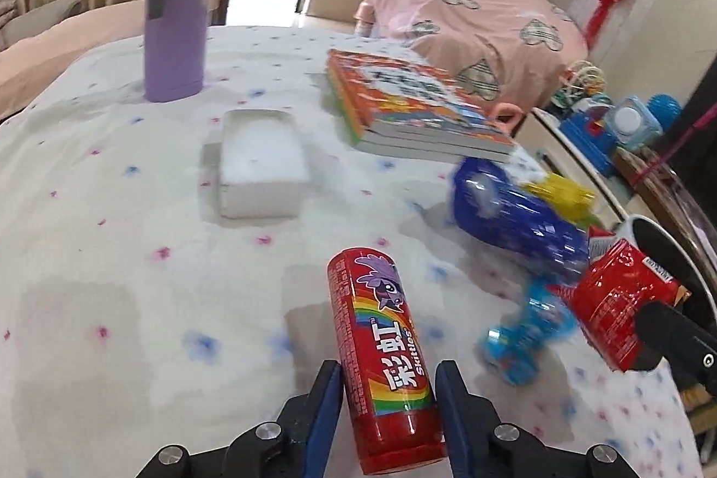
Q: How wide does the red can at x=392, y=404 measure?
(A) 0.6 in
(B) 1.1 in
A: B
